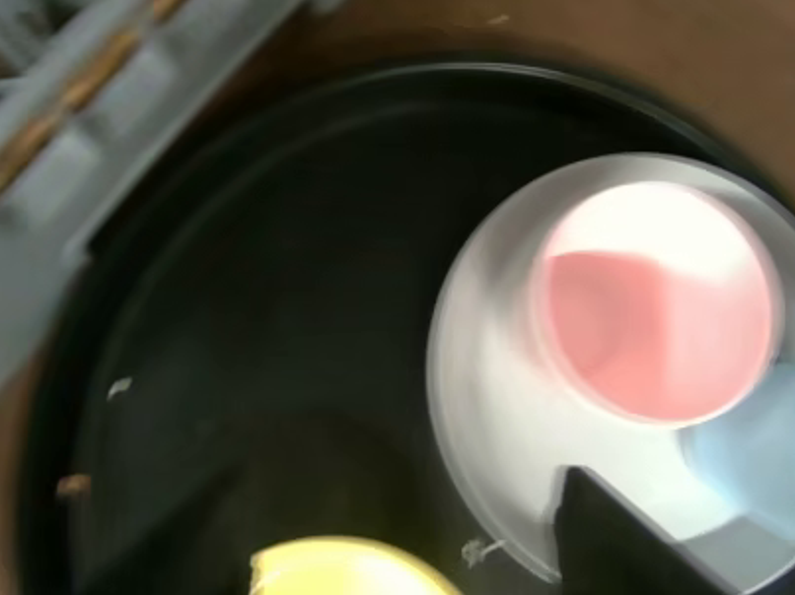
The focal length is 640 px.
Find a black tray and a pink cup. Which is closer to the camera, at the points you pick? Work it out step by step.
Black tray: at (255, 296), depth ≈ 27.6 cm
Pink cup: at (657, 227), depth ≈ 21.4 cm
Comparison: 21.4 < 27.6
Answer: pink cup
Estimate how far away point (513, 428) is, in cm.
27.4
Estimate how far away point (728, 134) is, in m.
0.318
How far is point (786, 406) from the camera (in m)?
0.210
